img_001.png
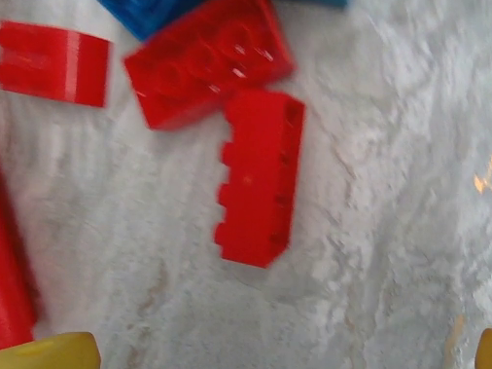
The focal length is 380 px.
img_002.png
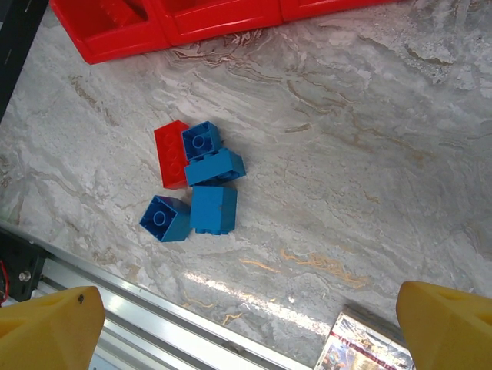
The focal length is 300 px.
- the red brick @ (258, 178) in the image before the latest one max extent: 6.4 centimeters
